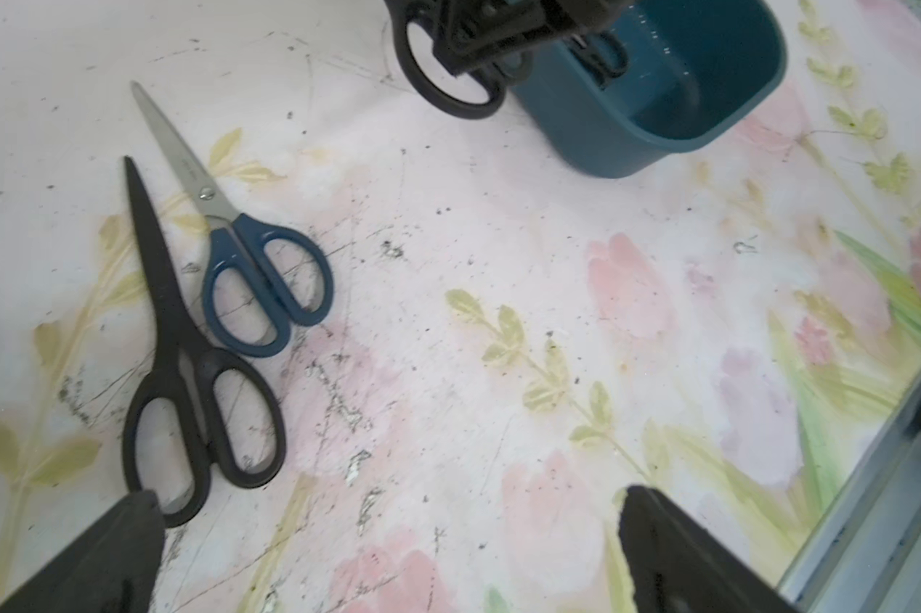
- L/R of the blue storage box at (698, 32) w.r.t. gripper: Right.
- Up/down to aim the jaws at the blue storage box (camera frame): Up.
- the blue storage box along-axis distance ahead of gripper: 32.8 cm.
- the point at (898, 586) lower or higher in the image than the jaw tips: Lower.
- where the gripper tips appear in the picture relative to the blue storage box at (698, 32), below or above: Below.
